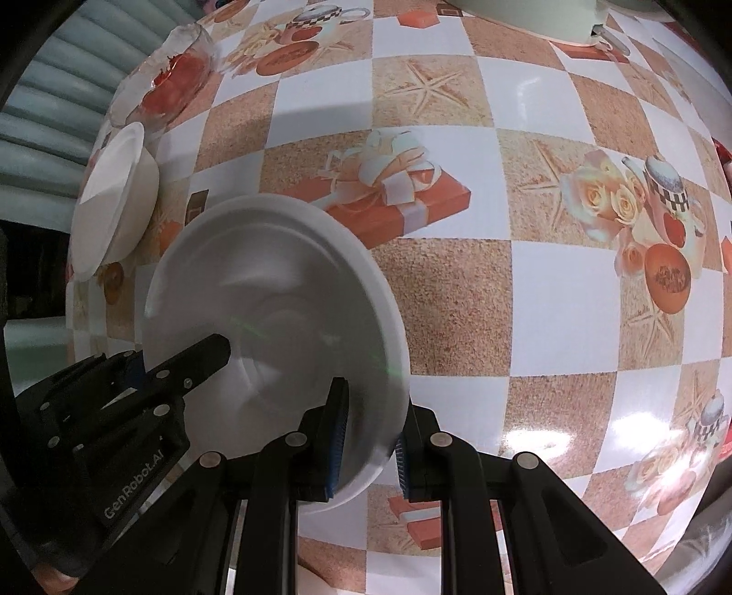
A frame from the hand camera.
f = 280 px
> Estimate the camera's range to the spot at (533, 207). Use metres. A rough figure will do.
Approximately 0.11 m.
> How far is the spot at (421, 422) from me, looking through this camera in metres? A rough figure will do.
Approximately 0.09 m.
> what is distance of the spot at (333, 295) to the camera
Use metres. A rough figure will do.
Approximately 0.12 m.
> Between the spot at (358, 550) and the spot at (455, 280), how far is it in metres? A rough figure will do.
Approximately 0.17 m.
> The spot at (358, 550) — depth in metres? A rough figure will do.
Approximately 0.13 m.
